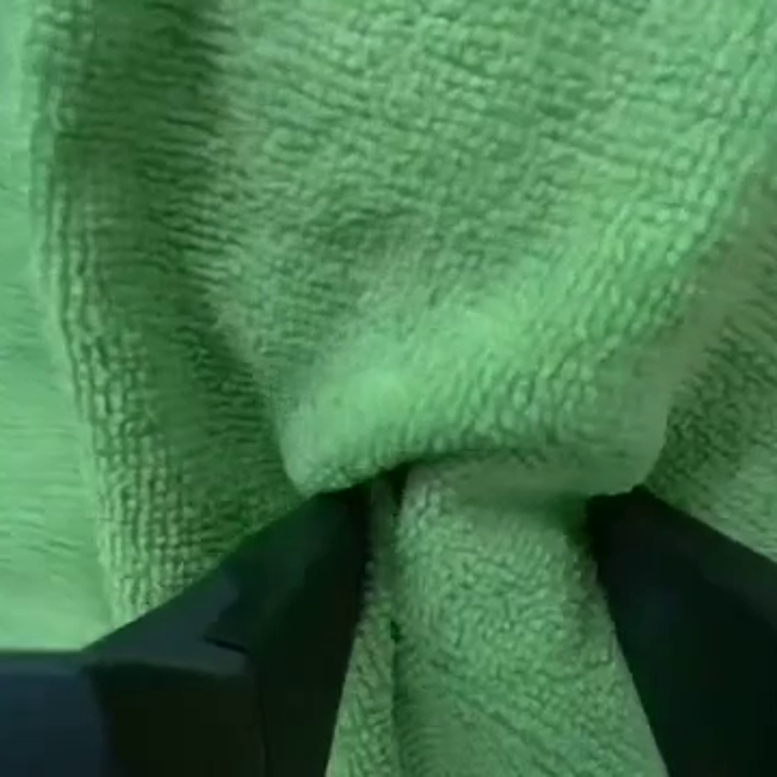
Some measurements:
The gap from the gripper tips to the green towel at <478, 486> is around 1.1 cm.
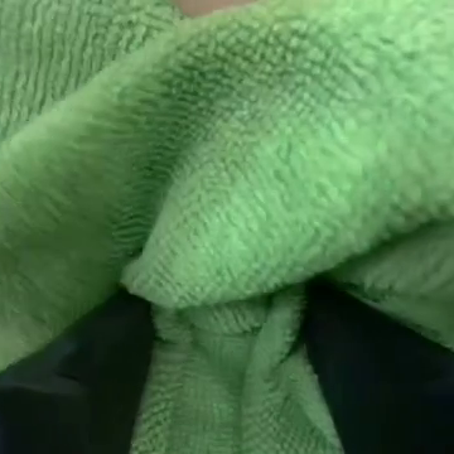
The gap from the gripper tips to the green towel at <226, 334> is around 1.9 cm.
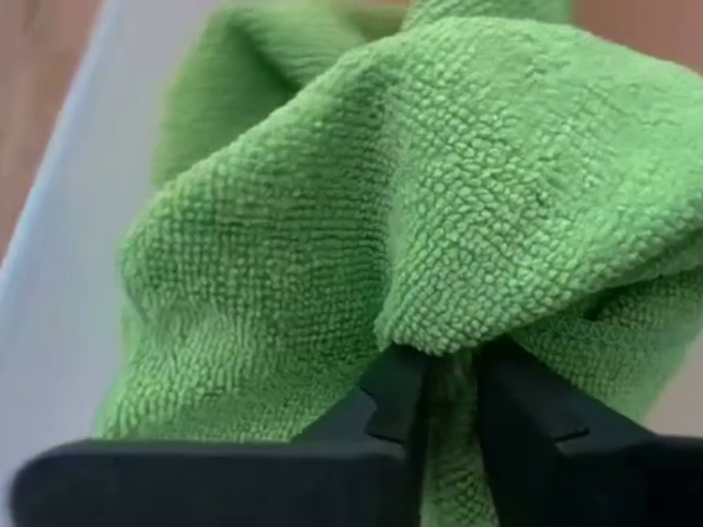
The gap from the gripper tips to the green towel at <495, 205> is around 4.5 cm.
